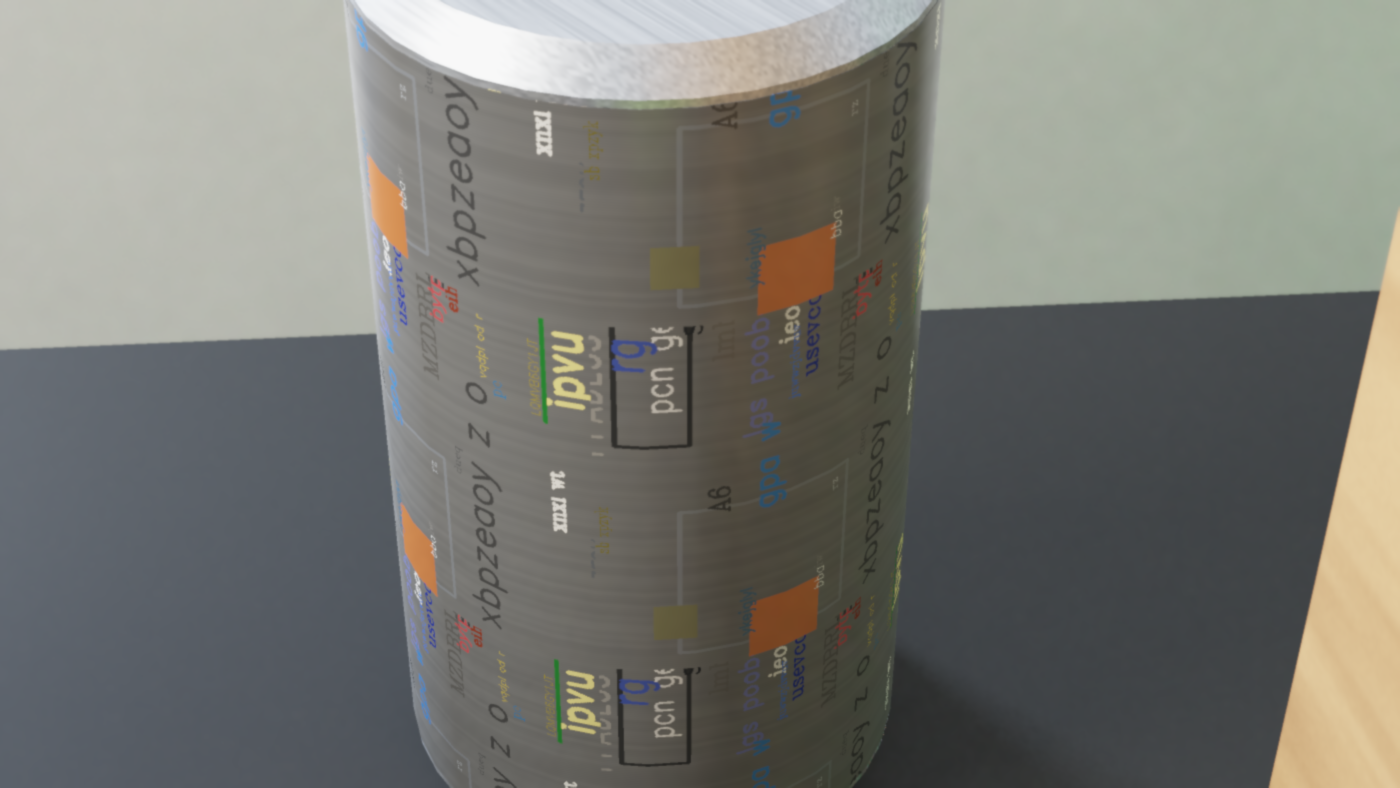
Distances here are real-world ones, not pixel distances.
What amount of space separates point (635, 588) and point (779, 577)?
17 mm

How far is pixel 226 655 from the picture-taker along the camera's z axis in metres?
0.340

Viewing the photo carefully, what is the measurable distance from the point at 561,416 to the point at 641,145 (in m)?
0.037

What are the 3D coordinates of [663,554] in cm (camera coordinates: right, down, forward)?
(-0.4, 1.8, 27.1)

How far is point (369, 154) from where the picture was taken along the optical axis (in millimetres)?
260

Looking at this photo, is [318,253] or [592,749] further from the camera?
[318,253]

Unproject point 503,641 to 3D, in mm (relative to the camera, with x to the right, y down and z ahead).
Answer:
(-24, 30, 286)

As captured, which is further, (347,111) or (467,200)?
(347,111)

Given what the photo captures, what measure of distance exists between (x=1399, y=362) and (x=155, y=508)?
233 mm

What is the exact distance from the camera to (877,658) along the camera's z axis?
306 millimetres

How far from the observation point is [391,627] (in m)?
0.344

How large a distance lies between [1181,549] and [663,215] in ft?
0.477

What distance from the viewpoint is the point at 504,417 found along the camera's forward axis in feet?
0.863

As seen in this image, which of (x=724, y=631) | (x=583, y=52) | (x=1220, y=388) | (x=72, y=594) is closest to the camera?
(x=583, y=52)

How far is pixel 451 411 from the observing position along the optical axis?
0.268 metres

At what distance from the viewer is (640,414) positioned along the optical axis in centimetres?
25.8

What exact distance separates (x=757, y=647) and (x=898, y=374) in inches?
1.45

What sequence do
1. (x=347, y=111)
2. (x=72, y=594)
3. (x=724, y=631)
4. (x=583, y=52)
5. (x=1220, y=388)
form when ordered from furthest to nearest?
(x=347, y=111) → (x=1220, y=388) → (x=72, y=594) → (x=724, y=631) → (x=583, y=52)

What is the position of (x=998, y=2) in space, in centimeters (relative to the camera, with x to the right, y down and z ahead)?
(7.9, -10.4, 63.0)

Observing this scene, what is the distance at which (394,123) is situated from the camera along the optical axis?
9.84 inches

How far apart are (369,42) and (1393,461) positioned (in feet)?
0.388

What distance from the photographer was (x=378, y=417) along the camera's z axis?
382mm
